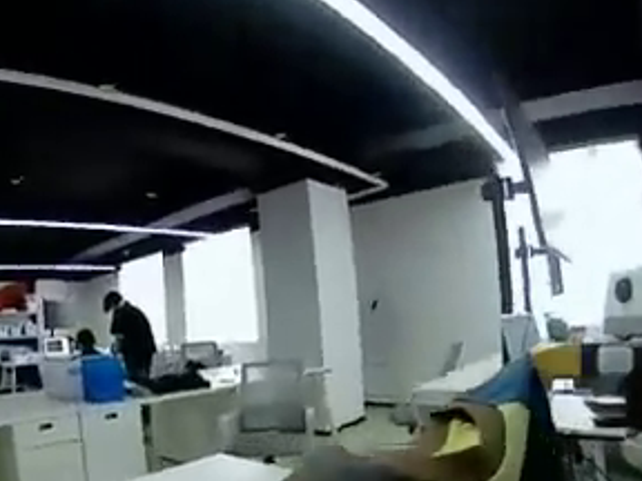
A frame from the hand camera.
<question>Pixel x=172, y=152 from pixel x=596, y=110, distance (meters)? Answer in a sentence.</question>
<answer>The actual distance between pixel x=172, y=152 and pixel x=596, y=110 is close to 3.86m.</answer>
<question>Pixel x=114, y=132 from pixel x=333, y=308, distance (meters)? Answer in a sentence.</question>
<answer>The actual distance between pixel x=114, y=132 and pixel x=333, y=308 is close to 2.67m.</answer>
<question>Pixel x=154, y=130 from pixel x=507, y=41, distance (meters)? Answer in a sentence.</question>
<answer>The actual distance between pixel x=154, y=130 and pixel x=507, y=41 is close to 2.76m.</answer>
<question>Pixel x=41, y=417 or pixel x=507, y=41, which one's closer? Answer in a sentence.</question>
<answer>Weighing pixel x=507, y=41 against pixel x=41, y=417 for camera distance, the nearer is pixel x=41, y=417.</answer>
